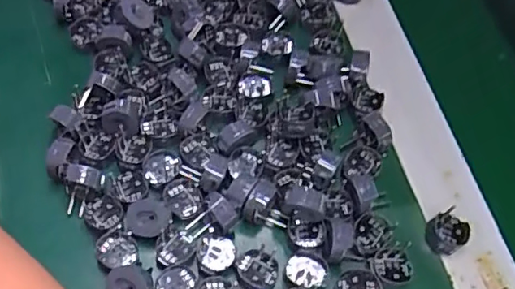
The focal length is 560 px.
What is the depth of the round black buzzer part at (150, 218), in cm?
37.6
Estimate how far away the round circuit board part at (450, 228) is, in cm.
38.2
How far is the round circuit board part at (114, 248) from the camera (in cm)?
37.2
